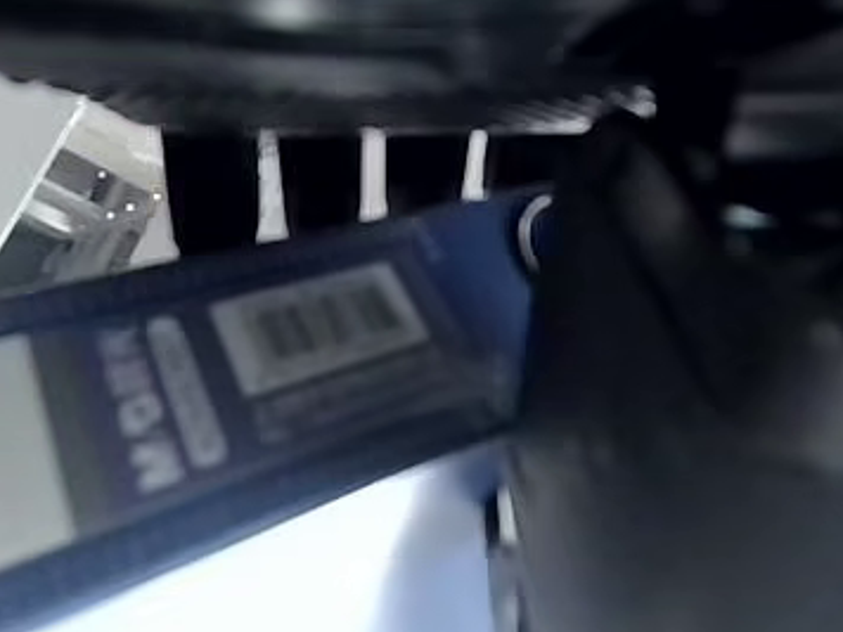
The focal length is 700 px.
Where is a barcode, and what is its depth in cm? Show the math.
Position in the image: (306, 330)
Edges: (228, 352), (409, 296)
Span in the image = sqrt((409 - 228)**2 + (352 - 296)**2) = 189 px
Real span ~ 2.3 cm
Depth = focal length * real span / span in the image = 700 * 2.3 / 189 = 8.5 cm
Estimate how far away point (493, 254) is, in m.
0.093
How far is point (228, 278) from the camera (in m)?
0.088
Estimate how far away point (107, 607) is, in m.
0.069
